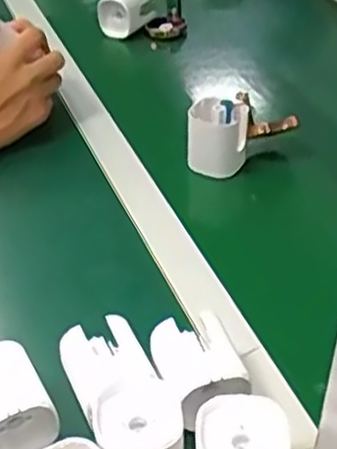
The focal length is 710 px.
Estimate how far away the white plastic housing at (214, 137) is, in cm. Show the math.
Edges: (216, 96), (216, 179)
Actual size ≈ 8.3 cm
Size in pixels = 179 − 96 = 83 px
Distance from the camera = focal length × actual size / size in pixels = 710 × 8.3 / 83 = 71.0 cm
